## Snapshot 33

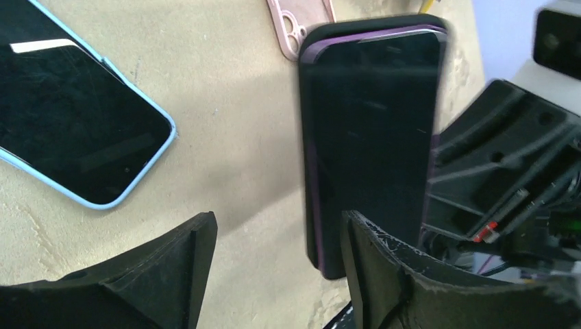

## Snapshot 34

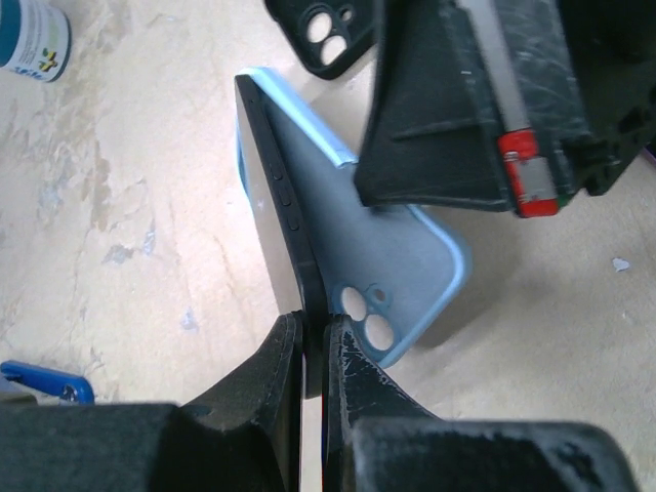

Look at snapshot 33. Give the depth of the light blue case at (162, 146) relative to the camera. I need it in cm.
20 cm, roughly.
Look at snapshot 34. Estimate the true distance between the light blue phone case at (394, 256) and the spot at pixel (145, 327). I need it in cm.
~23 cm
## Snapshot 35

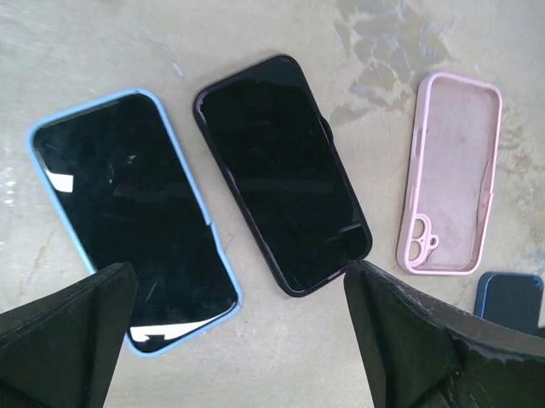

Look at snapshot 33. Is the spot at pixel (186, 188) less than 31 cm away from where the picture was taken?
yes
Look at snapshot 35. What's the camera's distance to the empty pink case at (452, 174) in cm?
Around 29 cm.
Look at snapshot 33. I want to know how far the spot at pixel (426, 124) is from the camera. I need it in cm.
Close to 15 cm.
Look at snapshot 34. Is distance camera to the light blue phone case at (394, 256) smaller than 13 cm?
no
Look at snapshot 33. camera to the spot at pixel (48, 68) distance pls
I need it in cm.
16 cm, roughly.
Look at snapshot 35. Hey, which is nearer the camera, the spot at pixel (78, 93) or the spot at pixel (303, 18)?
The spot at pixel (78, 93) sits closer.
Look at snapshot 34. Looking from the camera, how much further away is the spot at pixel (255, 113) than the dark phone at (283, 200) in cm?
Depth difference is 3 cm.
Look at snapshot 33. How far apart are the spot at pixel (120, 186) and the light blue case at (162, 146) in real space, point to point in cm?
roughly 4 cm
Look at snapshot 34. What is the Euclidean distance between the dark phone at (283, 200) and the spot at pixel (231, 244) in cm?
~13 cm
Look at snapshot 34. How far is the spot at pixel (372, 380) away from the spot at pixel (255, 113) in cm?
roughly 13 cm
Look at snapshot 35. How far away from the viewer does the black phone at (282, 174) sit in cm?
Roughly 24 cm.
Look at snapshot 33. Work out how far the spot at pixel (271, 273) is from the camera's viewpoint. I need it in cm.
About 26 cm.
